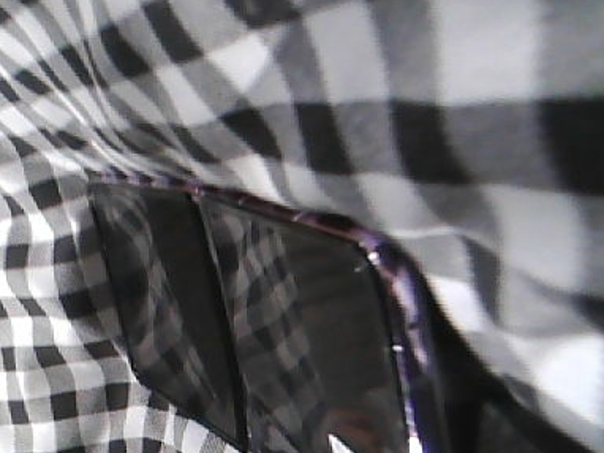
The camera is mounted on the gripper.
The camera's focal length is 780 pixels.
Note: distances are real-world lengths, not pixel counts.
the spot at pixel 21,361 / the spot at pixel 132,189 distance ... 0.11 m
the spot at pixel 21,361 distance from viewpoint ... 0.28 m
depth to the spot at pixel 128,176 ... 0.22 m
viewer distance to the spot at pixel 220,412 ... 0.20 m
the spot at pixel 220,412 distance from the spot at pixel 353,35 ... 0.14 m
